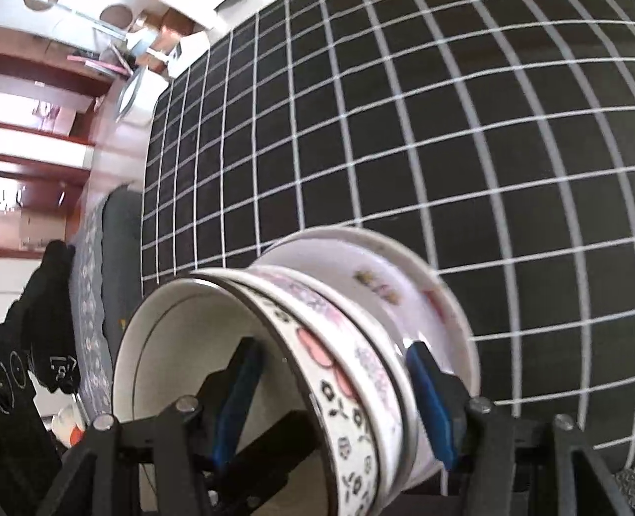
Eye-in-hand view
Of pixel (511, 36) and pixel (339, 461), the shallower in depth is pixel (339, 461).
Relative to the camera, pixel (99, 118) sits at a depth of 237.9 cm.
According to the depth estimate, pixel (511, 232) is 16.7 cm from the camera.
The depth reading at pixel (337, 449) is 6.3 cm.
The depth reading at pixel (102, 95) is 243.2 cm.
